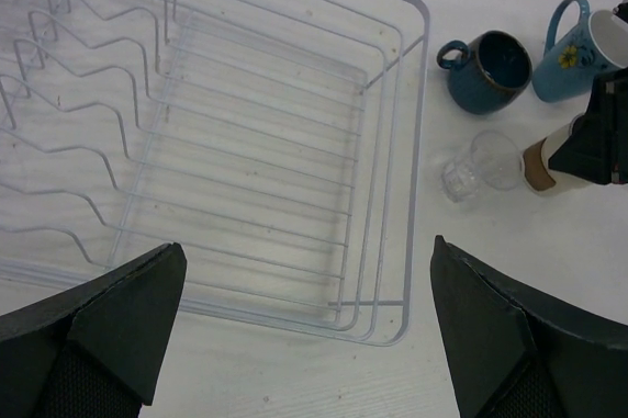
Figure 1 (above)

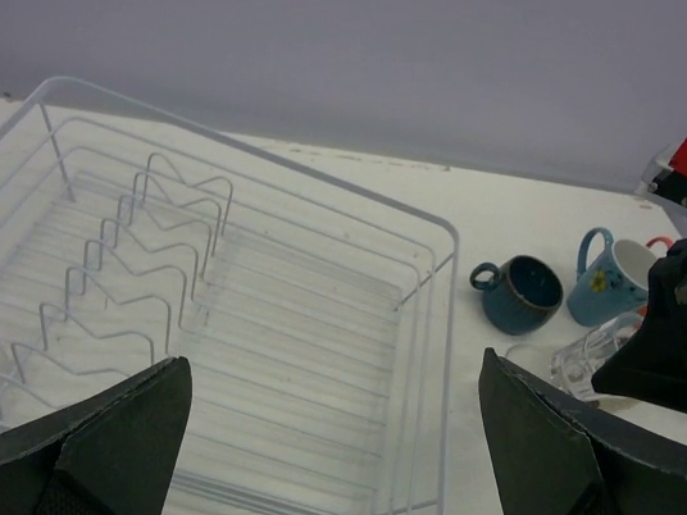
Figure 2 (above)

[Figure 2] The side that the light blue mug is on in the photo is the right.
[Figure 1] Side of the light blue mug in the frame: right.
